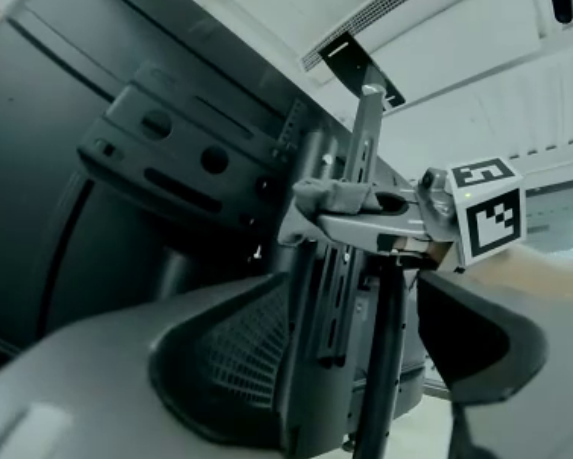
Distance between the surface at [204, 137] and the surface at [409, 169] please
Roughly is fine. Tell me briefly.
As the crow flies, the surface at [204, 137] to the surface at [409, 169] is 322 cm.
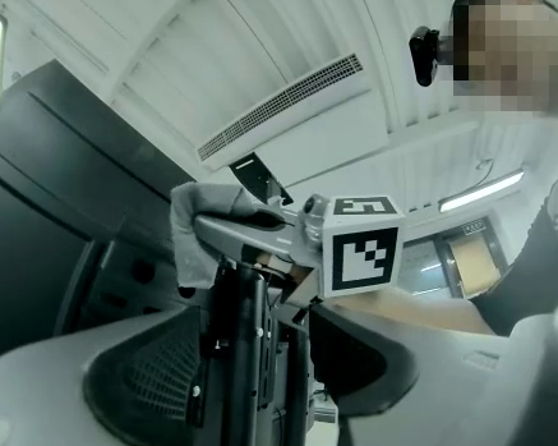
Distance between the surface at [121, 327] and the surface at [110, 174] please
Roughly is fine. Tell me briefly.
As the crow flies, the surface at [121, 327] to the surface at [110, 174] is 32 cm.
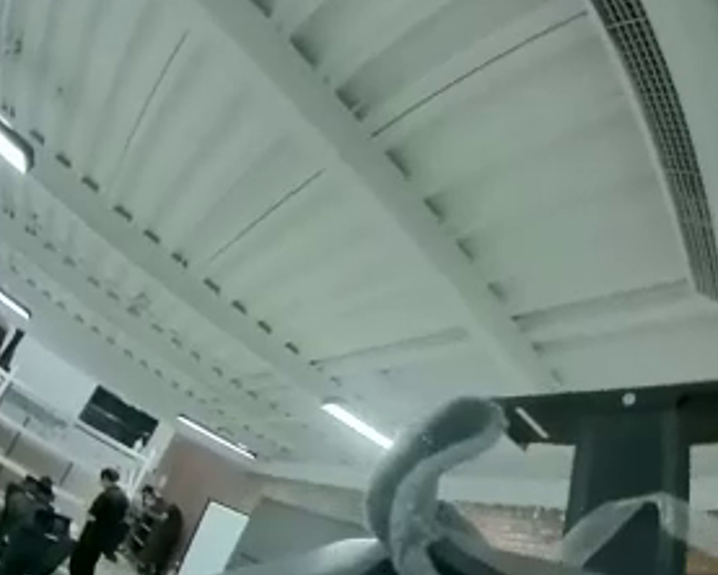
Distance between the surface at [255, 369] and the surface at [672, 462] please
Roughly is fine. Tell me briefly.
As the crow flies, the surface at [255, 369] to the surface at [672, 462] is 373 cm.
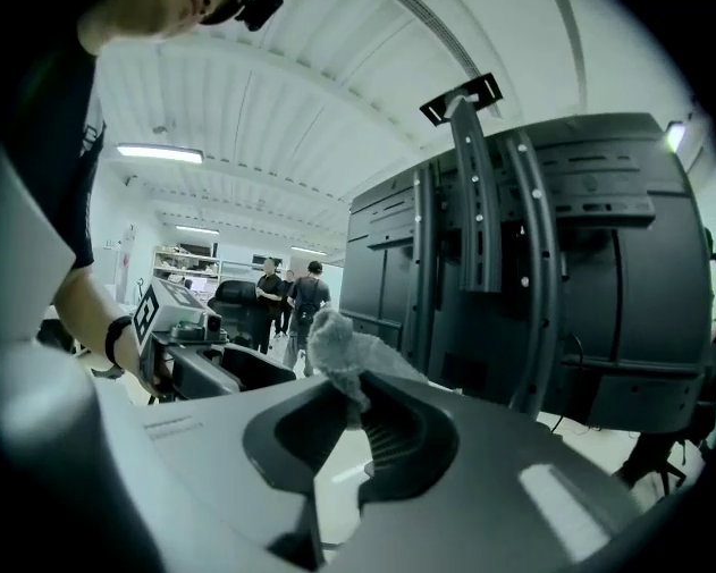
Distance between the surface at [209, 284] and the surface at [355, 187] please
Roughly is fine. Tell me briefly.
As the crow flies, the surface at [209, 284] to the surface at [355, 187] is 434 cm.
